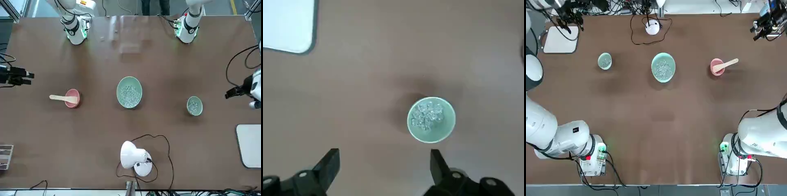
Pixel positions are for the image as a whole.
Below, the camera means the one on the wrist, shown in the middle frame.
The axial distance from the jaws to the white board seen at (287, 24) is 0.249 meters.
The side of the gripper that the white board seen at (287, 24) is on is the left.
